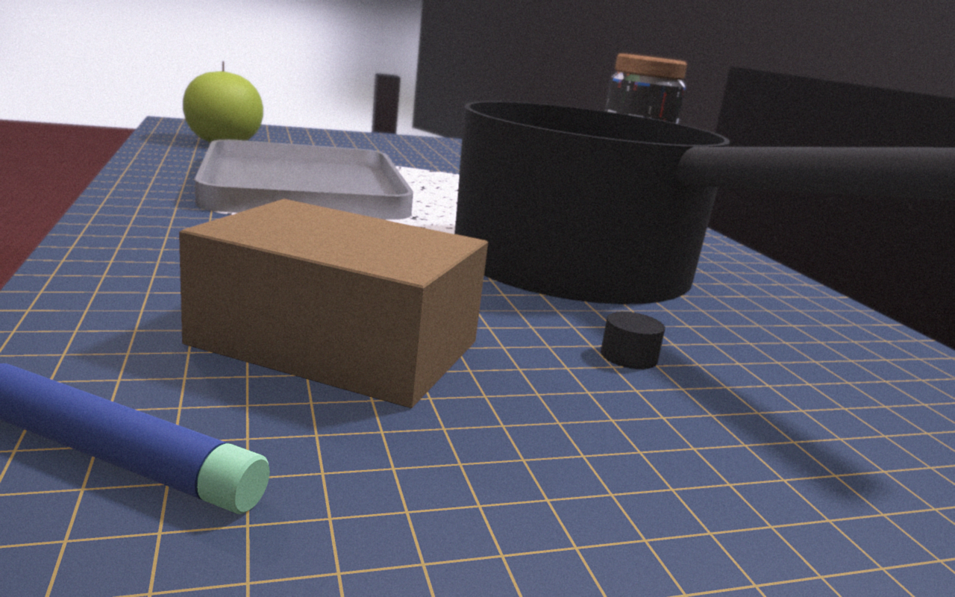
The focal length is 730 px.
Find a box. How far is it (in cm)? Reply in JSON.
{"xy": [332, 296], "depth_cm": 28.6}
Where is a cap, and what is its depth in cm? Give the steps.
Location: (632, 340)
Endpoints: (603, 334), (660, 346)
Size in pixels = √((660 − 603)² + (346 − 334)²) = 58 px
True size ≈ 2.7 cm
Distance from the camera = focal length × true size ÷ size in pixels = 730 × 2.7 ÷ 58 = 34.0 cm
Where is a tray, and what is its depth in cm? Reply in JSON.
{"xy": [301, 174], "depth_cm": 64.9}
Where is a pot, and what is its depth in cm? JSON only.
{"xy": [636, 194], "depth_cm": 40.8}
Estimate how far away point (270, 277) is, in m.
0.293
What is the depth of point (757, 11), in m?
3.684
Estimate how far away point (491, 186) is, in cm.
43.5
